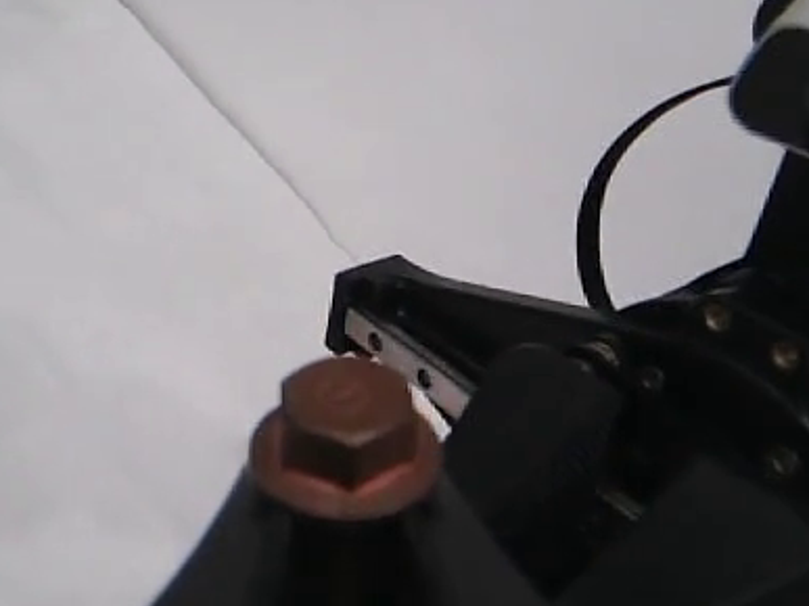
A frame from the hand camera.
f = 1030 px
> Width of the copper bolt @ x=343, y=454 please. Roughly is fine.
Around 18 millimetres.
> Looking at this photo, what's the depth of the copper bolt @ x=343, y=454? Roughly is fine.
Around 96 millimetres.
